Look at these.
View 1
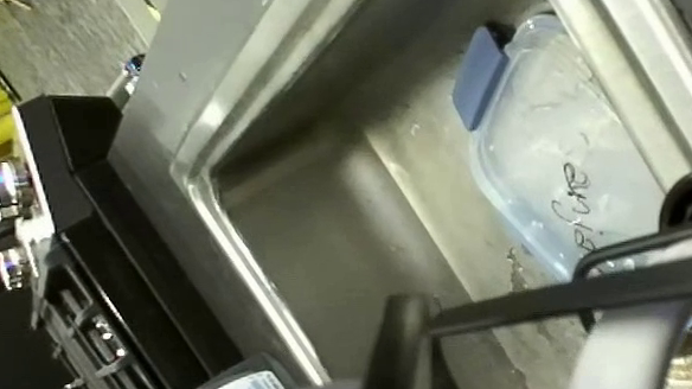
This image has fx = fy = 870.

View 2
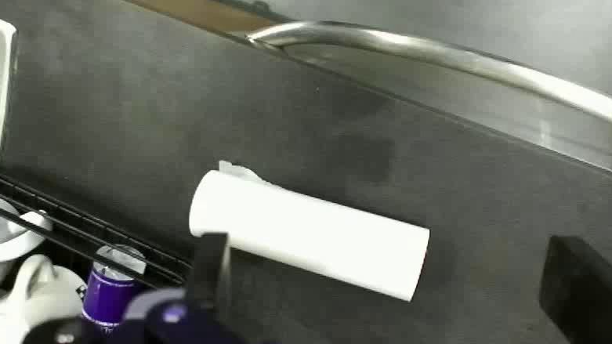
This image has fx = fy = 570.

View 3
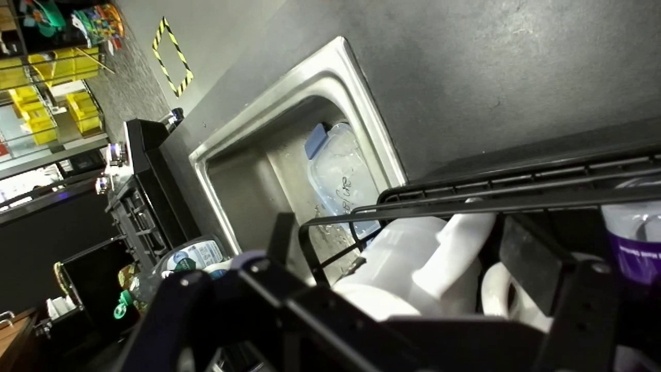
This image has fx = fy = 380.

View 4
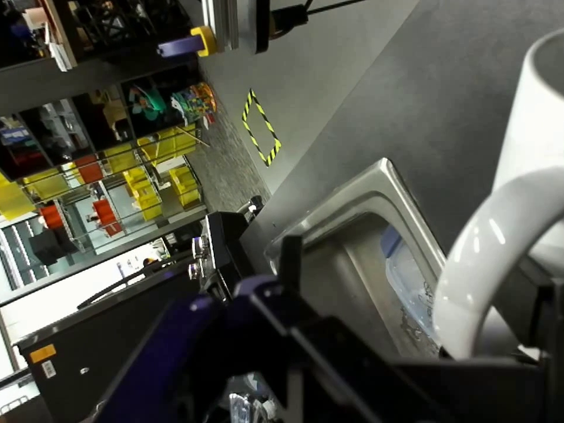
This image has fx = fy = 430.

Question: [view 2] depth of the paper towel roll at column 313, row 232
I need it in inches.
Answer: 19.9 inches.

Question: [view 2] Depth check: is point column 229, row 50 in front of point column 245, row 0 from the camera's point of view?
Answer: Yes.

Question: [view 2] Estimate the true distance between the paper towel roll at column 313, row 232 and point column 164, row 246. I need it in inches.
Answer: 7.0 inches.

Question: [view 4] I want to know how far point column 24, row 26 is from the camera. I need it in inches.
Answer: 141.8 inches.

